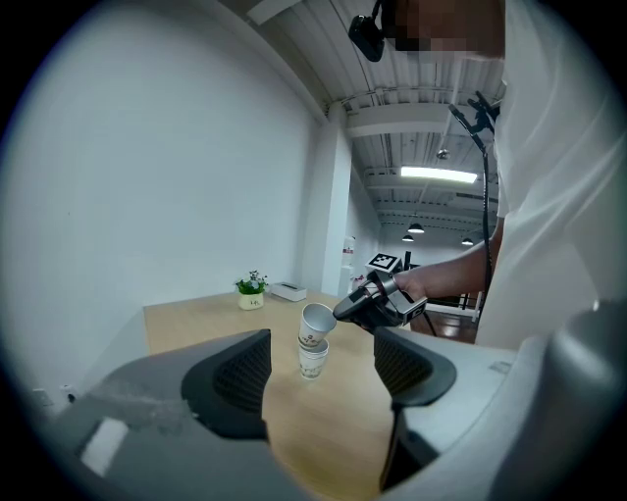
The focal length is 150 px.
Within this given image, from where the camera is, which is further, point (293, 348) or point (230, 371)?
point (293, 348)

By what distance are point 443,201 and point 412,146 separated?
215.1cm

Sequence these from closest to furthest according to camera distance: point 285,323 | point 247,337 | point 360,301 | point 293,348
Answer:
1. point 247,337
2. point 360,301
3. point 293,348
4. point 285,323

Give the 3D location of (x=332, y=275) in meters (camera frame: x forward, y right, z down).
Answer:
(1.566, 0.200, 0.264)

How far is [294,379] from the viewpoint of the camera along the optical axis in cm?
30.2

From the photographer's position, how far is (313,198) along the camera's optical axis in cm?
146.7

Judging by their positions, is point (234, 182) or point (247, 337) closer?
point (247, 337)

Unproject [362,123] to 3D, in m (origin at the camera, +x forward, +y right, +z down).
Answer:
(1.397, 0.575, -1.526)

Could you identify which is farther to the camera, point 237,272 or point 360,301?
point 237,272

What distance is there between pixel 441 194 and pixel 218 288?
440.8 cm

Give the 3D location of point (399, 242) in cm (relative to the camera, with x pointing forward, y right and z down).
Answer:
(415.0, 264.4, -24.6)

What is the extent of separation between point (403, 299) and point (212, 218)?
2.992ft

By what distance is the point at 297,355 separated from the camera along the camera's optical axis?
1.319ft

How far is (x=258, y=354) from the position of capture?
89mm

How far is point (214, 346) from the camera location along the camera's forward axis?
0.231ft

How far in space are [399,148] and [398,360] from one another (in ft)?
9.697

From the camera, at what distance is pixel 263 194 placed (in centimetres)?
100.0

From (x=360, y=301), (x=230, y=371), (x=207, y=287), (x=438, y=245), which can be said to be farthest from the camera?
(x=438, y=245)

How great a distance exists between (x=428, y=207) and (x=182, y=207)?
4.921 m

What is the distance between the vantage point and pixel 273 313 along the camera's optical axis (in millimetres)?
677

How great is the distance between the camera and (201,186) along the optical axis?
64.2 centimetres

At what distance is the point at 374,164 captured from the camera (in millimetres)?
2553

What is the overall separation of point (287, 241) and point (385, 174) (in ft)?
9.101
